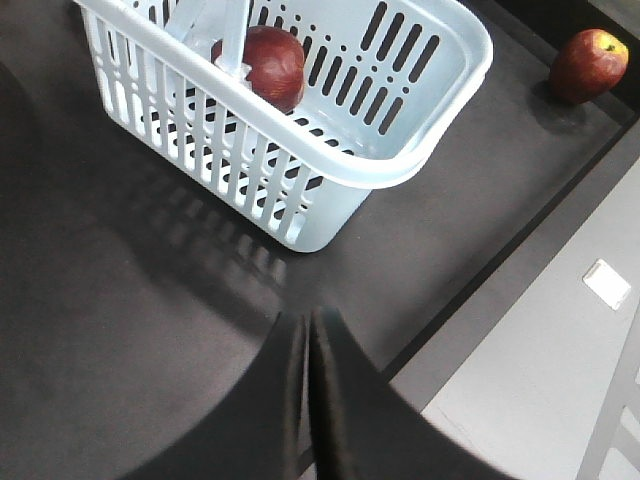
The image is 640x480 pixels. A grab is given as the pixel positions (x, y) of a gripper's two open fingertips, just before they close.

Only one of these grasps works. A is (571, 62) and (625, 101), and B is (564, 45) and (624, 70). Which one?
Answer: B

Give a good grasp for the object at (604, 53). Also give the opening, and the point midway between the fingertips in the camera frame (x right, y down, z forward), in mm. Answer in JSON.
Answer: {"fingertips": [[567, 56], [627, 77]], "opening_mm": 86, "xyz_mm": [322, -165, 554]}

